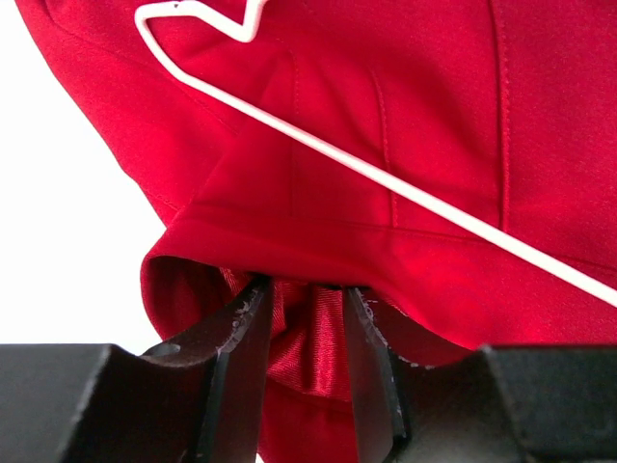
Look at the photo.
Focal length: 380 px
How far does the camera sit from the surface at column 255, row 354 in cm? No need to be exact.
11cm

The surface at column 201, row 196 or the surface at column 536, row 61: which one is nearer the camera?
The surface at column 536, row 61

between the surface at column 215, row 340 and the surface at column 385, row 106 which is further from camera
The surface at column 385, row 106

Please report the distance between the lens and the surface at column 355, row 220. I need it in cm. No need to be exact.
15cm

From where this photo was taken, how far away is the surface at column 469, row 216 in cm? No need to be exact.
13cm

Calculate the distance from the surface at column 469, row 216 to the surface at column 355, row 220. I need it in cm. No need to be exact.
4cm

